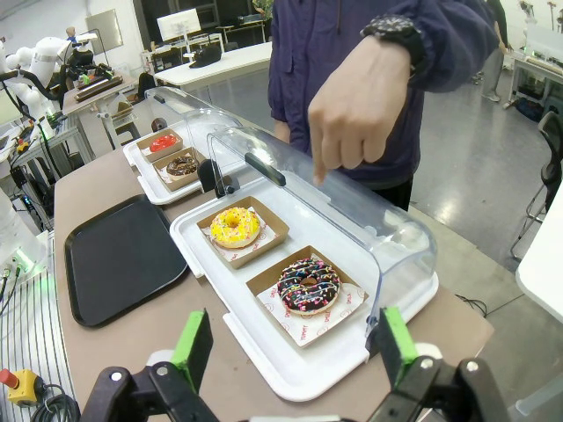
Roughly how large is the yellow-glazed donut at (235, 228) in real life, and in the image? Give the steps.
Real size ≈ 9.2 cm
Edges: (210, 228), (259, 228)
Apparent size = 259 - 210 = 49 px
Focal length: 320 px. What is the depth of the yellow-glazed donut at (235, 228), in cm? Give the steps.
Distance from the camera = focal length · real size / apparent size = 320 · 9.2 / 49 = 60.1 cm
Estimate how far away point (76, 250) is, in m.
0.67
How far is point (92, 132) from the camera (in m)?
2.49
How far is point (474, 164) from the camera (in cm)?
190.2
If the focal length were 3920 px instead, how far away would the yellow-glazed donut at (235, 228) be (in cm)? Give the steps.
Distance from the camera = focal length · real size / apparent size = 3920 · 9.2 / 49 = 736.0 cm
